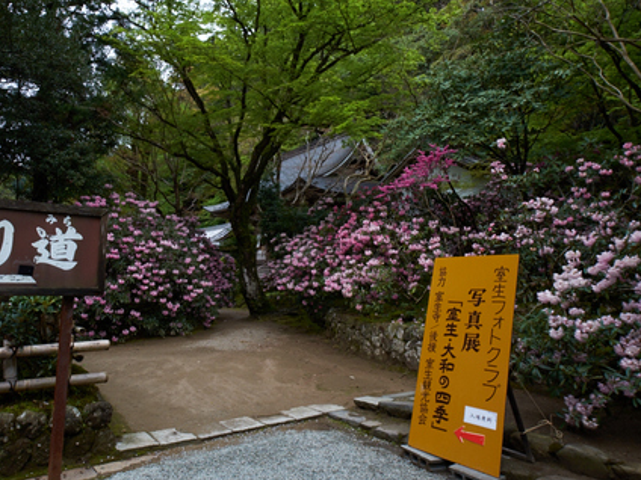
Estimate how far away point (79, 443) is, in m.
3.510
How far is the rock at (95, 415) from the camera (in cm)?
361.3
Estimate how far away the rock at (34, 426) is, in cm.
334.4
